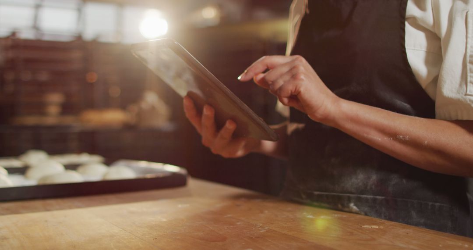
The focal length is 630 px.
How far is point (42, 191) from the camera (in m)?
1.025
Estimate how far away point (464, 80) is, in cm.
84.1
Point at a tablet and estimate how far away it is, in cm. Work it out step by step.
Pixel: (201, 86)
Endpoints: (135, 43), (276, 140)
Apparent size = sqrt((276 - 135)^2 + (140 - 43)^2) = 171 px
Physical size ≈ 24.5 cm
Distance from the camera = focal length * physical size / apparent size = 630 * 24.5 / 171 = 90.3 cm
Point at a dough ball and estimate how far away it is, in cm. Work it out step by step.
Pixel: (61, 178)
Endpoints: (37, 180), (82, 176)
Apparent size = sqrt((82 - 37)^2 + (180 - 176)^2) = 45 px
Physical size ≈ 7.7 cm
Distance from the camera = focal length * physical size / apparent size = 630 * 7.7 / 45 = 107.8 cm
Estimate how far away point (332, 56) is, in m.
0.998
